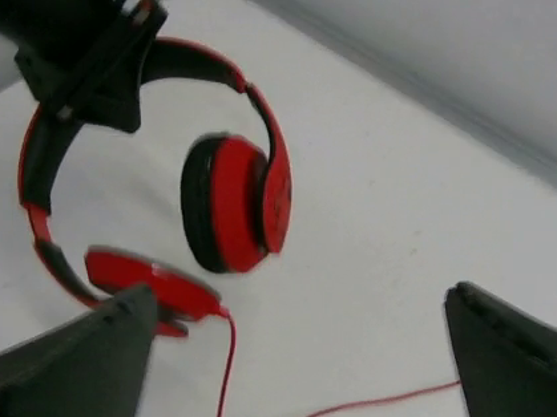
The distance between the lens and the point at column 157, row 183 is 64.1 centimetres.
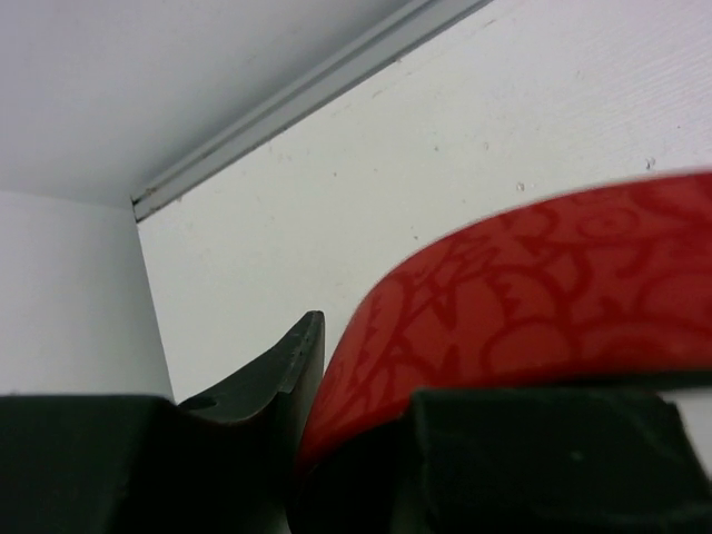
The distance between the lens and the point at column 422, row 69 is 39.7 centimetres.
